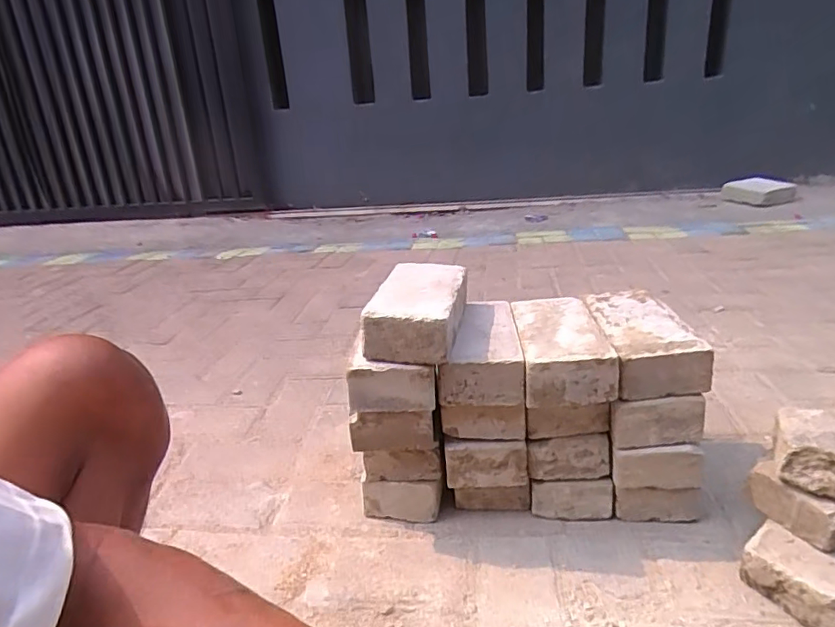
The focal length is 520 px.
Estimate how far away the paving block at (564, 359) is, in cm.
68.8
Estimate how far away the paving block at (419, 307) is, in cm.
69.1
